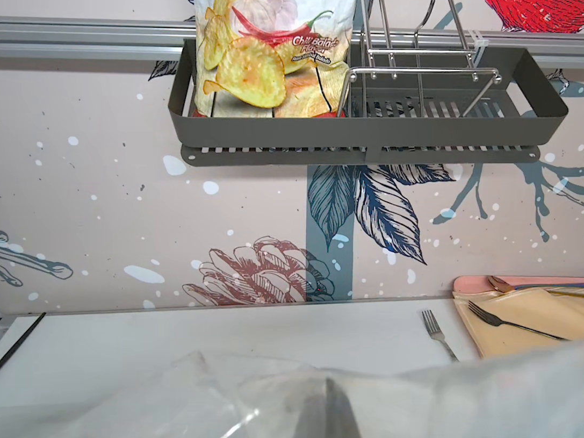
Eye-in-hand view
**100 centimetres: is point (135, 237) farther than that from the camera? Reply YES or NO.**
NO.

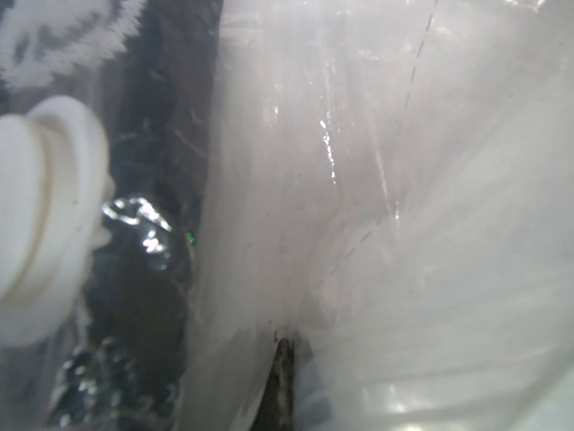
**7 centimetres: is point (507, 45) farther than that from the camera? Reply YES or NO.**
YES.

